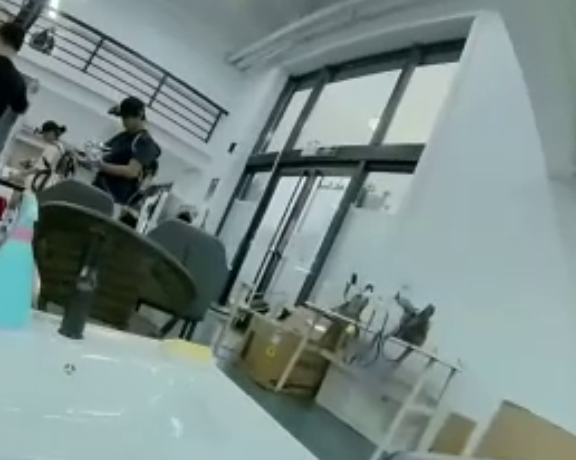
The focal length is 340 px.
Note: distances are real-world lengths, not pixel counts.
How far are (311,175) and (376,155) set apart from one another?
101.9 centimetres

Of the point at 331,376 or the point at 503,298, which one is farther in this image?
the point at 331,376

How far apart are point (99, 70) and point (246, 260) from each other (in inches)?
160.30

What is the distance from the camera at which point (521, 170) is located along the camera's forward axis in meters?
2.467

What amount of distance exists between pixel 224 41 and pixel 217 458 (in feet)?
24.728

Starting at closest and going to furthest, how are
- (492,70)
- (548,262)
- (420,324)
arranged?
1. (420,324)
2. (548,262)
3. (492,70)

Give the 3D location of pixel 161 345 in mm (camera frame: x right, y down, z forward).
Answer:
(-250, 213, 608)

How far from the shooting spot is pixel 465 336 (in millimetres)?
2170

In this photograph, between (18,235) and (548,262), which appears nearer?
(18,235)

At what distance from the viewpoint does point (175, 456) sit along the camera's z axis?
11.10 inches

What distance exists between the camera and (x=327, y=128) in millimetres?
5035

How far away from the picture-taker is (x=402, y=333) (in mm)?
1774

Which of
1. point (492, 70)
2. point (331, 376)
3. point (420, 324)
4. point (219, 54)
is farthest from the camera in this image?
point (219, 54)

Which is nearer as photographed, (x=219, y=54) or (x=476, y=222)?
(x=476, y=222)

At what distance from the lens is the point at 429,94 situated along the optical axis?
157.11 inches

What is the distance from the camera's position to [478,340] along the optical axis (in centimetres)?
209.1

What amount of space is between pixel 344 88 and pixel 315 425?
4.791 m

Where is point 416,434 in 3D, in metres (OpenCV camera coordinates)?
(0.870, 1.275, 1.831)

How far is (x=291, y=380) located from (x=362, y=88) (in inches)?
164.18

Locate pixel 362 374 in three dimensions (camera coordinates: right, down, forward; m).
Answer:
(0.572, 1.042, 2.310)

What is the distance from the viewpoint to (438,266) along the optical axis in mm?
2578

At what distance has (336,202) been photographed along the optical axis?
4192 millimetres

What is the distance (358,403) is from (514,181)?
2.108m
